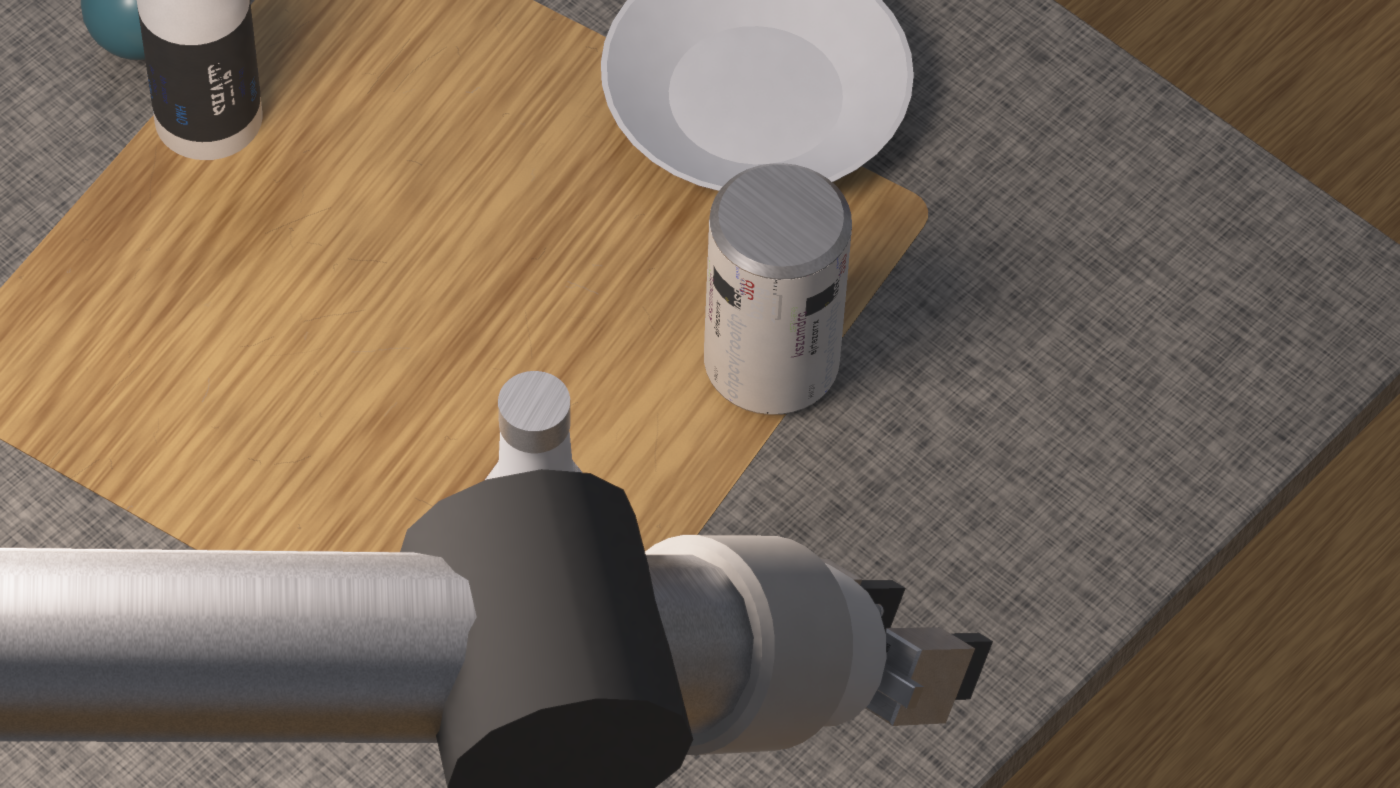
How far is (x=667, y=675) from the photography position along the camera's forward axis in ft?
4.23

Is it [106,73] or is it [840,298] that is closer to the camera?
[840,298]

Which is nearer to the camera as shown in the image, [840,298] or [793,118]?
[840,298]

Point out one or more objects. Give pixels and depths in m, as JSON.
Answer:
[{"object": "plate", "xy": [756, 83], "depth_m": 2.076}]

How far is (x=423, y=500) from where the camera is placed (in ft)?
6.36

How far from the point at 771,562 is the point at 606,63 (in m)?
0.72

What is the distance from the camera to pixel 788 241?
6.156 ft

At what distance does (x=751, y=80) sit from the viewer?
2077mm

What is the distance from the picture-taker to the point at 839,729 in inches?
73.87

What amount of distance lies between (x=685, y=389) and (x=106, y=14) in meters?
0.35

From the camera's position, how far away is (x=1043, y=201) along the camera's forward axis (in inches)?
80.52

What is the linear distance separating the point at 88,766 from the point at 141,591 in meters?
0.60

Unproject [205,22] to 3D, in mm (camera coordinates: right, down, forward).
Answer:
(-237, -178, 1957)

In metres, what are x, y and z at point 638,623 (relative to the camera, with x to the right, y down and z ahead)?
(-0.019, 0.073, 1.291)

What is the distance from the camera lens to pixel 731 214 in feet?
6.18

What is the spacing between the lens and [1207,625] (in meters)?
2.75

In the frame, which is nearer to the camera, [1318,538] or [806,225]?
[806,225]

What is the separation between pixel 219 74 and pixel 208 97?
1.7 cm
